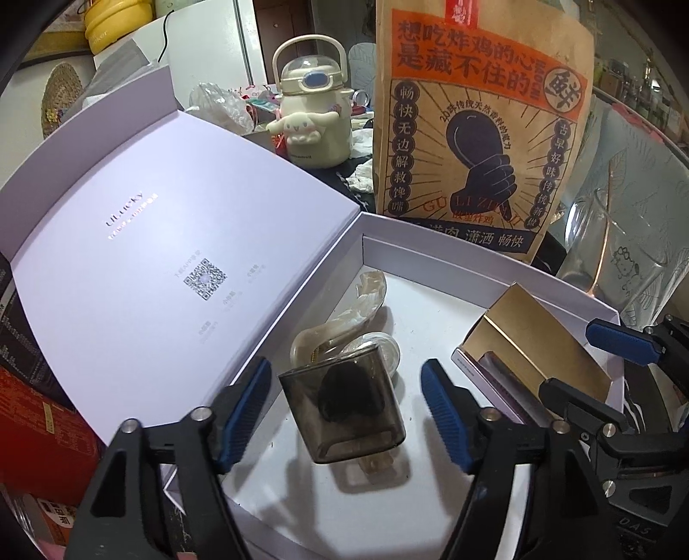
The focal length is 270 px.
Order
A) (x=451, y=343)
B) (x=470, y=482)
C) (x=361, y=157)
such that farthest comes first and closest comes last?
(x=361, y=157)
(x=451, y=343)
(x=470, y=482)

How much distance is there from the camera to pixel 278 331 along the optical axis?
140 millimetres

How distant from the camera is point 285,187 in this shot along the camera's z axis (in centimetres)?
17.3

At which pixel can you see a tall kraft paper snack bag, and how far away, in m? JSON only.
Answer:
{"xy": [478, 129], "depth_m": 0.129}

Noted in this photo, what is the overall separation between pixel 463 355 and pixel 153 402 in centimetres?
18.3

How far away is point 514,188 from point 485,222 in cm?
3.7

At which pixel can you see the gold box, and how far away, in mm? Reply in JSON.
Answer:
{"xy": [538, 345], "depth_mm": 113}

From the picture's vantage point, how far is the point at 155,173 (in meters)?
0.145

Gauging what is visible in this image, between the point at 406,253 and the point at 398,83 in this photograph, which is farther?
the point at 406,253

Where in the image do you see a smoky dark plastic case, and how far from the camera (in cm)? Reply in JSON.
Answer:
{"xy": [344, 405], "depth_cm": 9.8}

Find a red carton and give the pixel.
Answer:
(34, 431)

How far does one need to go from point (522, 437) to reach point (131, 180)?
263mm

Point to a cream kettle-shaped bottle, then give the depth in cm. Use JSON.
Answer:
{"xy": [312, 121], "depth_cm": 26.6}

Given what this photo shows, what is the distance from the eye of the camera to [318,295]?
0.170 m

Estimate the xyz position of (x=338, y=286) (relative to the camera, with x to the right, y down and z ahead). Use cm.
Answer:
(-0.4, -0.4, 19.4)

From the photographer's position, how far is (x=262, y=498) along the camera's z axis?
4.80 inches

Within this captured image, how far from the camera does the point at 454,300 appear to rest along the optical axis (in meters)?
0.199

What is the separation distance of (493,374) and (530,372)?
29mm

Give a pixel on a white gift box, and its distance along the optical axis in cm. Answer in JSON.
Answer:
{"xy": [430, 263], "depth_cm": 19.0}

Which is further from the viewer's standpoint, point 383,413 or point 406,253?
point 406,253

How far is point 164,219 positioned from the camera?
0.441 ft

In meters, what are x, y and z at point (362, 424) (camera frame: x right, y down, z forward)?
(0.008, 0.054, 0.097)

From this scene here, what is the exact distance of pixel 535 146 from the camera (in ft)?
0.408
